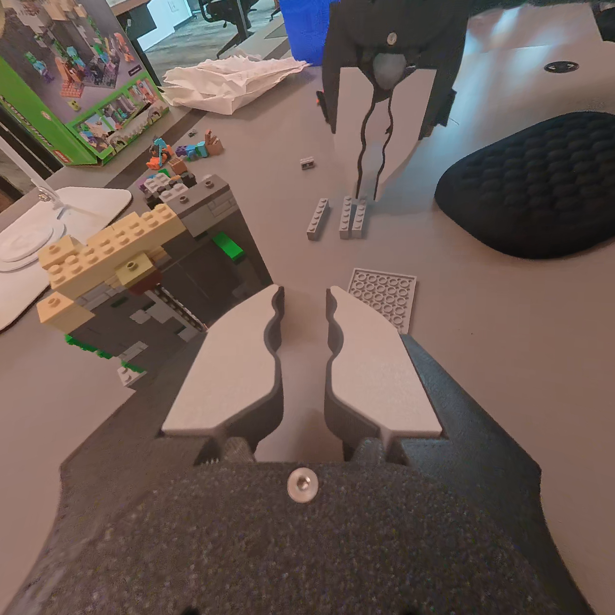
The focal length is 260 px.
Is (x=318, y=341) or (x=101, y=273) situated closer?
(x=101, y=273)

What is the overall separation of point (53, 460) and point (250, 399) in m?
0.205

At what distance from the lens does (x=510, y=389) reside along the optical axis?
0.150 metres

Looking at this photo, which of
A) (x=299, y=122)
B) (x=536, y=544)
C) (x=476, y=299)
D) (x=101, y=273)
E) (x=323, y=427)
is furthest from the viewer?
(x=299, y=122)

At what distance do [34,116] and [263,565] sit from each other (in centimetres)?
58.2

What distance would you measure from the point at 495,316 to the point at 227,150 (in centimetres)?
38.2

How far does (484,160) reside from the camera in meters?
0.229

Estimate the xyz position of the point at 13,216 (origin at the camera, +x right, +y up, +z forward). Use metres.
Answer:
(-0.423, 0.131, 0.371)

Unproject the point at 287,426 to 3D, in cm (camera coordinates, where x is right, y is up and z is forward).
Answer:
(-1.2, -7.4, 16.1)

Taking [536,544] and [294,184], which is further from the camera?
[294,184]

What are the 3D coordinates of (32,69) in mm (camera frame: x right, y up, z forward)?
(-347, 300, 326)

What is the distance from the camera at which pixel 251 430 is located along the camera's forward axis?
0.069 metres

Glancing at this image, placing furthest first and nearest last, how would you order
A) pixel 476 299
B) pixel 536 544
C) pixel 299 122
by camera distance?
pixel 299 122 > pixel 476 299 > pixel 536 544

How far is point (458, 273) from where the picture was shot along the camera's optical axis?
197mm

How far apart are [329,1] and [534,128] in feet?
1.267

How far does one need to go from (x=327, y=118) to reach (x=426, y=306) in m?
0.319

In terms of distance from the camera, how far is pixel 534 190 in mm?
201

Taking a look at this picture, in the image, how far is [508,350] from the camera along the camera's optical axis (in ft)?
0.531

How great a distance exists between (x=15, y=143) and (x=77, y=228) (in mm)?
1715

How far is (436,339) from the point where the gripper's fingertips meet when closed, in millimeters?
98

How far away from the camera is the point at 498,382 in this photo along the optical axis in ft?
0.503

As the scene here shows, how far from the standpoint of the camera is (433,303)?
0.615 ft

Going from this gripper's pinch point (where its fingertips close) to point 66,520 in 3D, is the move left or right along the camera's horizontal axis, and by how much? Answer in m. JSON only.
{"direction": "left", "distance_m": 0.042}

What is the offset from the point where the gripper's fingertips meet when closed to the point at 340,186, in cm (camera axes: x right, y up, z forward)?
(3.7, 12.2, 13.5)

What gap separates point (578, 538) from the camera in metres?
0.115

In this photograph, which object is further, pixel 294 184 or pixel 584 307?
pixel 294 184

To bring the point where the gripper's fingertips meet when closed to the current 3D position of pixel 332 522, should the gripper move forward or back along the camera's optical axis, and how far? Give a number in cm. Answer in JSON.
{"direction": "back", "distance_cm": 9.9}
